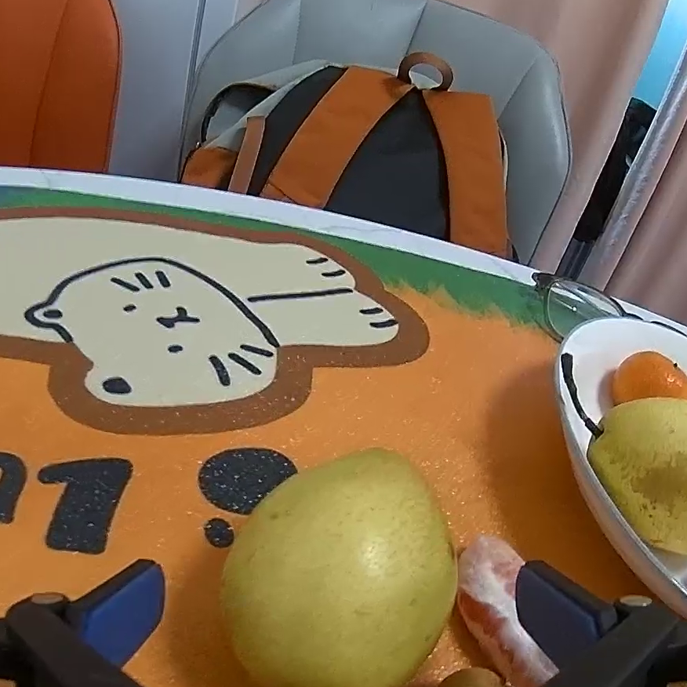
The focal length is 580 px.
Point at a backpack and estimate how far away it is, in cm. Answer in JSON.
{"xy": [370, 143], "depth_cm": 56.5}
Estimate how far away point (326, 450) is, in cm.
23.1
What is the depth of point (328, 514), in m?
0.132
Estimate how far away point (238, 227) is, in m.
0.341
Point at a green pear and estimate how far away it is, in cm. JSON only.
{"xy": [339, 572], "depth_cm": 12.7}
